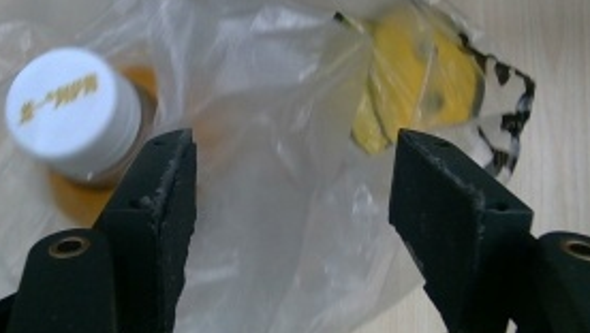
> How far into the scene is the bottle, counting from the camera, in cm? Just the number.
10.6
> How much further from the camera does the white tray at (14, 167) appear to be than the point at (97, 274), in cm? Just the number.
not in view
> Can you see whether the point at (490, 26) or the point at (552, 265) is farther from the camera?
point at (490, 26)
